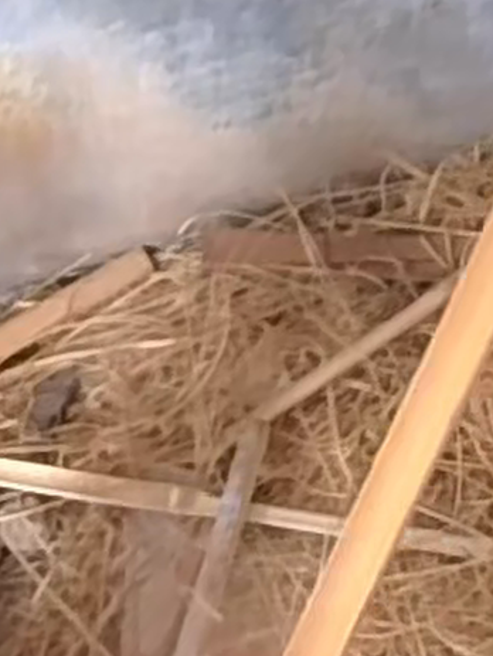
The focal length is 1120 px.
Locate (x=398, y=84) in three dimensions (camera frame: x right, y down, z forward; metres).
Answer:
(0.140, -0.223, 1.020)

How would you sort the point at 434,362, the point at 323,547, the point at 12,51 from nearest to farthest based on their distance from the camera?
the point at 434,362
the point at 12,51
the point at 323,547

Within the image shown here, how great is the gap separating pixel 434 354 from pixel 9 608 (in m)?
0.665

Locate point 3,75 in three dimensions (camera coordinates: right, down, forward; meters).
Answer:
(-0.191, -0.198, 0.875)

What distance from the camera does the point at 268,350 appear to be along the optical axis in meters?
1.072

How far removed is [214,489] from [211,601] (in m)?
0.097

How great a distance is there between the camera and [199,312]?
3.474 ft

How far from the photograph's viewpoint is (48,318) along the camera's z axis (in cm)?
109.3

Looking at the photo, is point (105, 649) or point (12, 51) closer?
point (12, 51)

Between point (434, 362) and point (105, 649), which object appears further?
point (105, 649)

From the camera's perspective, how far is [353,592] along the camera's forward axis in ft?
1.425

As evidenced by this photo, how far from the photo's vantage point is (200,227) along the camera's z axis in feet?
3.624

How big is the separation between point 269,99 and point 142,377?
289 millimetres

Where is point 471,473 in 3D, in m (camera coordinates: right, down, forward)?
(0.198, 0.128, 0.989)

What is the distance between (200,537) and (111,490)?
0.097 m

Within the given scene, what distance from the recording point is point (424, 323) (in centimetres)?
106.6

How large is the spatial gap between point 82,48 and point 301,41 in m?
0.186

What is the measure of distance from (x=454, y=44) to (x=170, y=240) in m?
0.333

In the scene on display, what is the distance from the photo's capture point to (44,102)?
2.990ft

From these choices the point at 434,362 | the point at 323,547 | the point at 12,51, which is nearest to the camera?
the point at 434,362

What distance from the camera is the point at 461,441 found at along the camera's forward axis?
1.001 m

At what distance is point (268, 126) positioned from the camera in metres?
1.018
